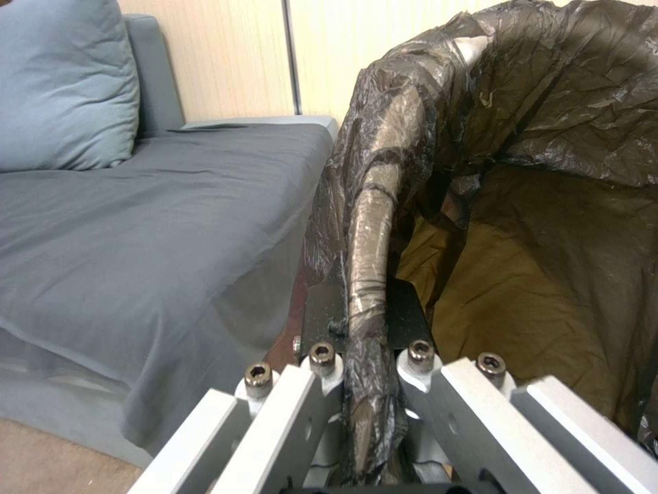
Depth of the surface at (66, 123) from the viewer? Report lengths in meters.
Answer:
The depth is 0.866 m.
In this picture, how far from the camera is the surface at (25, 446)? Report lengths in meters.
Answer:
About 0.621 m.
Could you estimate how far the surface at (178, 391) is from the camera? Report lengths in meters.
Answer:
It's roughly 0.405 m from the lens.
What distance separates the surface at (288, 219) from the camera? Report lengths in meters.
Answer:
Approximately 0.635 m.
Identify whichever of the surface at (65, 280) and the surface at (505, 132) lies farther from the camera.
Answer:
It would be the surface at (65, 280).
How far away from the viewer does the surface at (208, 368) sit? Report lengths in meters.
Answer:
Around 0.426 m.
